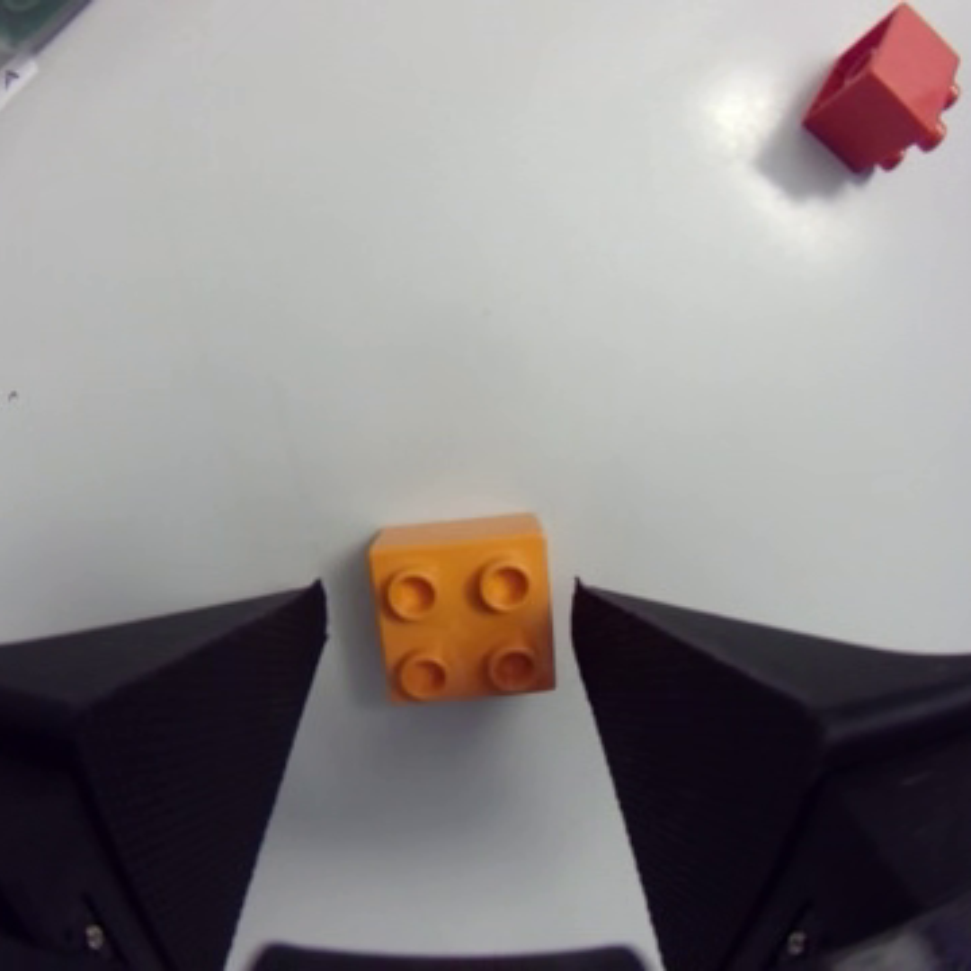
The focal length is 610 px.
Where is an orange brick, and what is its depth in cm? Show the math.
Location: (465, 608)
Opposite edges: (376, 618), (548, 601)
Apparent size = √((548 - 376)² + (618 - 601)²) = 173 px
True size ≈ 2.9 cm
Depth = focal length × true size / apparent size = 610 × 2.9 / 173 = 10.2 cm
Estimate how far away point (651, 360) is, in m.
0.121
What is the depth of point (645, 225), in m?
0.118
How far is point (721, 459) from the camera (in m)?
0.122
